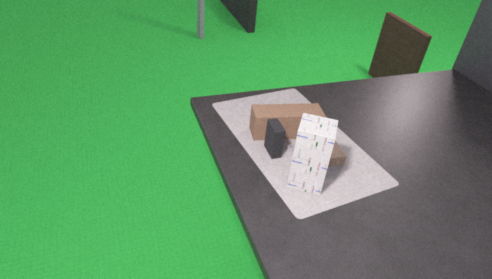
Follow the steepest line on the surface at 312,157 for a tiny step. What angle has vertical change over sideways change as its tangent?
~90°
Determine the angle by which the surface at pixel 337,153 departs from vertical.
~90°
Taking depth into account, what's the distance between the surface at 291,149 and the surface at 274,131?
~9.4 centimetres
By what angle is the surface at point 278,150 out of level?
~90°
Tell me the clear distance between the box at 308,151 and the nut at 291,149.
~5.9 centimetres
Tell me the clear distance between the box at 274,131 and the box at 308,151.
~4.3 centimetres
